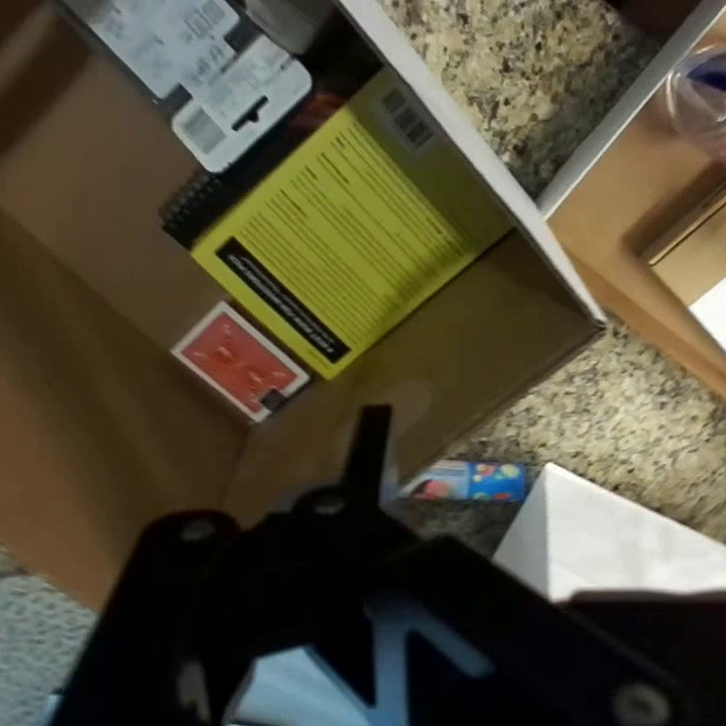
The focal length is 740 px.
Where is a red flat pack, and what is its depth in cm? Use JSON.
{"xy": [240, 359], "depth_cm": 58.4}
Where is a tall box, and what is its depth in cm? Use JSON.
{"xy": [14, 383], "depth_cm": 45.3}
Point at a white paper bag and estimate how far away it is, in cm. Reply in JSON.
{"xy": [640, 538], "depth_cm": 62.3}
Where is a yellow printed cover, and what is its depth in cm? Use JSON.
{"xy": [358, 223], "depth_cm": 52.5}
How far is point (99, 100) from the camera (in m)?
0.510
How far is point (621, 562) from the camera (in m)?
0.578
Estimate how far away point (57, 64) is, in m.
0.500
